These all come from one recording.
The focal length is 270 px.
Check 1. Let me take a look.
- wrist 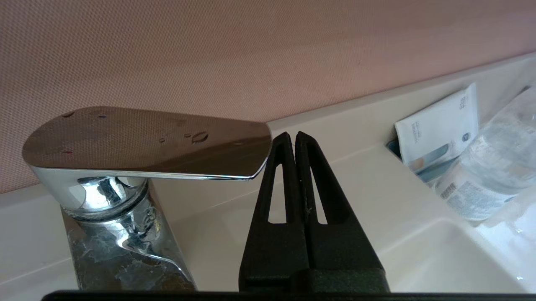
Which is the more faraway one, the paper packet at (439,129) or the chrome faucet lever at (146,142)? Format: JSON {"value": "paper packet"}
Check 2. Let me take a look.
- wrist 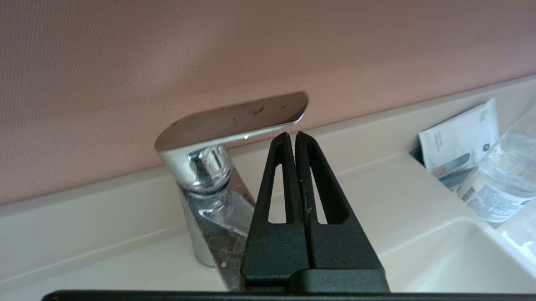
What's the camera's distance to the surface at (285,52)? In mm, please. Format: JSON {"value_mm": 252}
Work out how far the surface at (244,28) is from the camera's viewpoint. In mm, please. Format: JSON {"value_mm": 223}
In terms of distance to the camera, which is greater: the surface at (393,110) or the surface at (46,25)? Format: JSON {"value": "surface at (393,110)"}
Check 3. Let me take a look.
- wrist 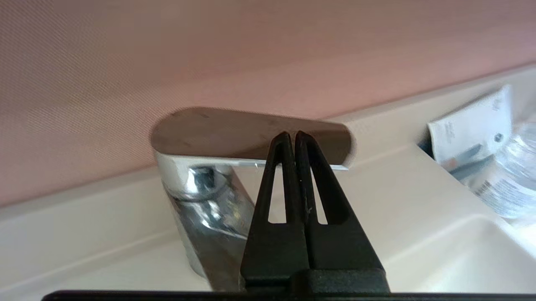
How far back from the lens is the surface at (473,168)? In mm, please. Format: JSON {"value_mm": 365}
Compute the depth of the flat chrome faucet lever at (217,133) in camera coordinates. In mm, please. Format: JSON {"value_mm": 144}
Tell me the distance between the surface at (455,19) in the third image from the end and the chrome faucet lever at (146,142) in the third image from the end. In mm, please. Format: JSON {"value_mm": 343}
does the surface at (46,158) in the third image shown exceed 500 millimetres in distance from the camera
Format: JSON {"value": false}
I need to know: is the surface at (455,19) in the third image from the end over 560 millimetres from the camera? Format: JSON {"value": false}
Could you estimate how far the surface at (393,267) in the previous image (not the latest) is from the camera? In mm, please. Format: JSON {"value_mm": 315}
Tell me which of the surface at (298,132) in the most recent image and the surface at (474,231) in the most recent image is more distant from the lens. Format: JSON {"value": "surface at (474,231) in the most recent image"}
